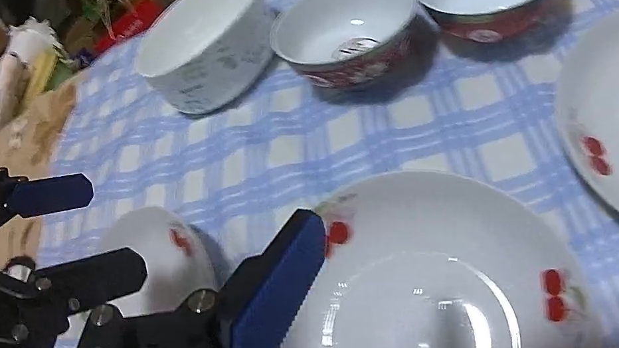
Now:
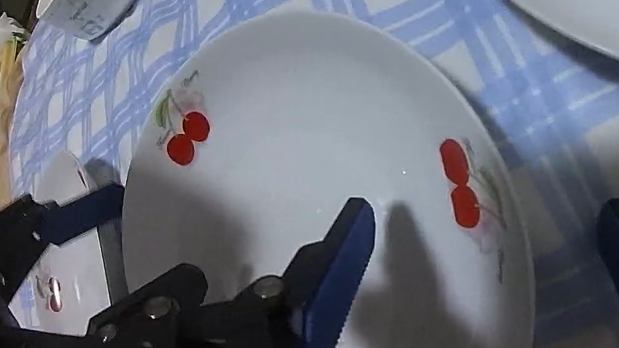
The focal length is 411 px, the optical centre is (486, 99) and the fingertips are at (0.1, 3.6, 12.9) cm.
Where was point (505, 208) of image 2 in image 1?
[588, 309]
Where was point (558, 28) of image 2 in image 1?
[617, 209]
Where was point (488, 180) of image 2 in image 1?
[577, 293]
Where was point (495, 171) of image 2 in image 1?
[583, 288]
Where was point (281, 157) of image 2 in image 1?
[414, 266]
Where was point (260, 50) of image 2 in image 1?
[413, 192]
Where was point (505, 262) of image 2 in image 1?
[582, 340]
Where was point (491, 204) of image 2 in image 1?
[576, 307]
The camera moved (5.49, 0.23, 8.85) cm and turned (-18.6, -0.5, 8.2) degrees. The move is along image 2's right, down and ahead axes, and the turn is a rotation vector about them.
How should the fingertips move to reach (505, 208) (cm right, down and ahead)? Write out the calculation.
In image 1: (588, 309)
Lens distortion: too large to triangulate
Depth ~ 11.2 cm
Right of the camera = (x - centre x) * depth / focal length = (505 - 486) * 11.2 / 411 = 0.5 cm
Down from the camera = (y - centre y) * depth / focal length = (208 - 99) * 11.2 / 411 = 3.0 cm
Offset = (right, down, depth) - fingertips = (0.5, 3.0, 11.2) - (0.1, 3.6, 12.9) = (0.4, -0.6, -1.7) cm
Is that point where the fingertips would close? maybe
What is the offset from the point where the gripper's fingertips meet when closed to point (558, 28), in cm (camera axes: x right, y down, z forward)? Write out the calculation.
In image 1: (617, 209)
Lens distortion: too large to triangulate
Depth ~ 11.9 cm
Right of the camera = (x - centre x) * depth / focal length = (558 - 486) * 11.9 / 411 = 2.1 cm
Down from the camera = (y - centre y) * depth / focal length = (28 - 99) * 11.9 / 411 = -2.1 cm
Offset = (right, down, depth) - fingertips = (2.1, -2.1, 11.9) - (0.1, 3.6, 12.9) = (2.0, -5.7, -1.0) cm
Is that point where the fingertips would close? no
